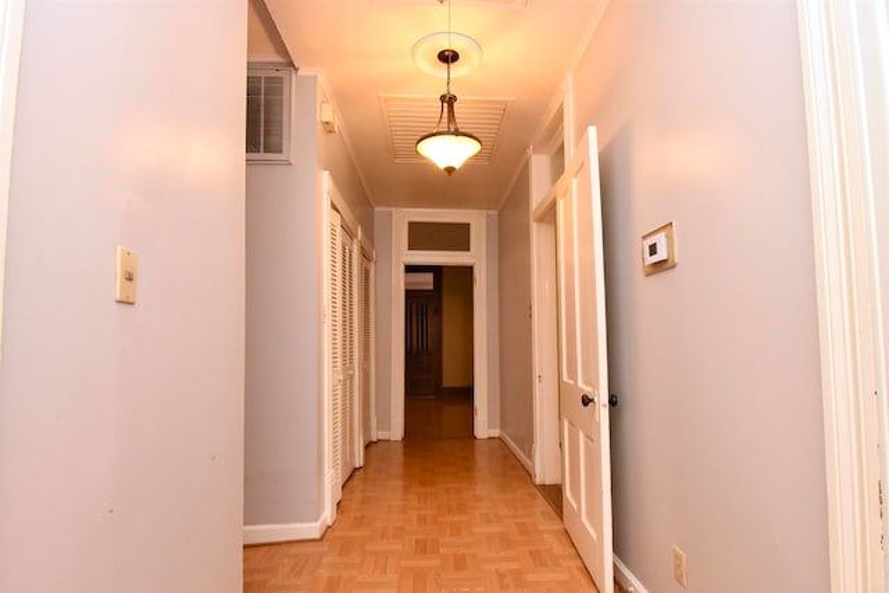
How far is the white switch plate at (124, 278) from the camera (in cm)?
103.0
